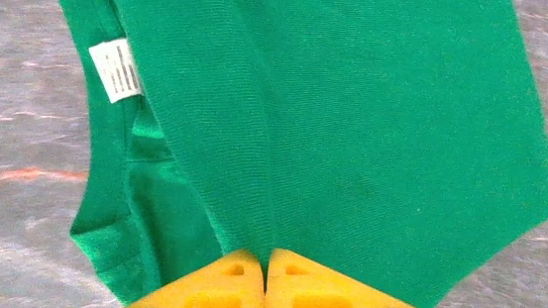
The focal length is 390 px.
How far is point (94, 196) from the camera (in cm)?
19.0
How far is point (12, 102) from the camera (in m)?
0.197
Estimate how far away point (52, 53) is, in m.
0.200
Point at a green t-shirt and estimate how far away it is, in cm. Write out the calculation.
Position in the image: (337, 112)
Opposite edges: (89, 101), (538, 101)
Size in pixels = 538 - 89 = 449 px
Actual size ~ 23.7 cm
Depth = focal length * actual size / size in pixels = 390 * 23.7 / 449 = 20.6 cm
